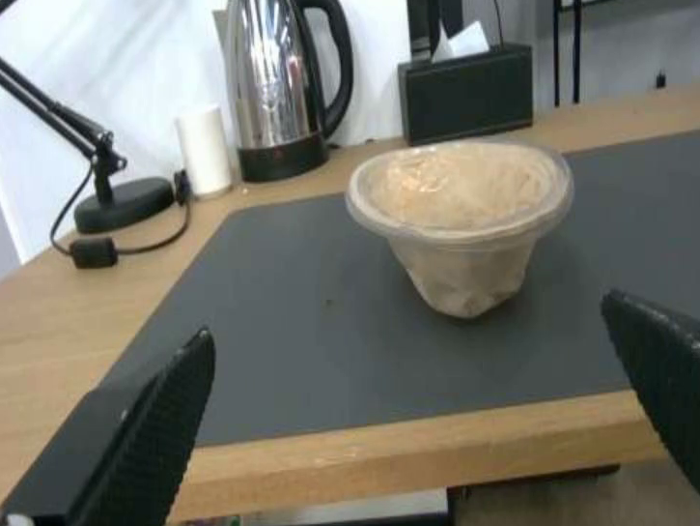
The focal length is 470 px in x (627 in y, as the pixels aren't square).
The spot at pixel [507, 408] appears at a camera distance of 24.0 centimeters.
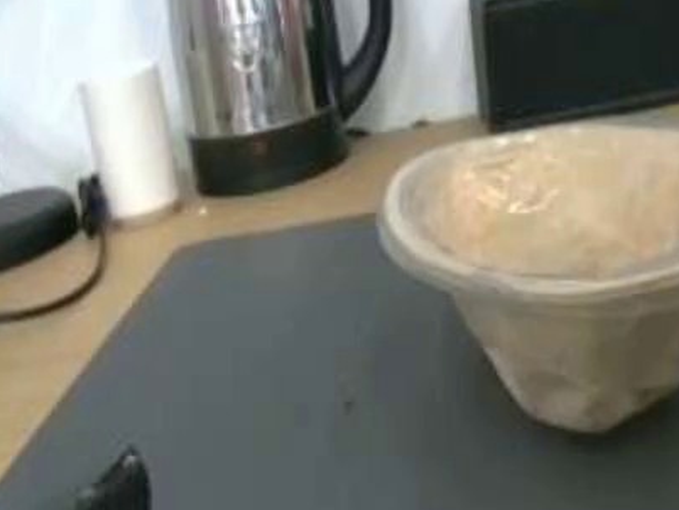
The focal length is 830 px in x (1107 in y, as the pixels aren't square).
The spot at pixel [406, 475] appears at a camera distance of 31.7 centimeters.
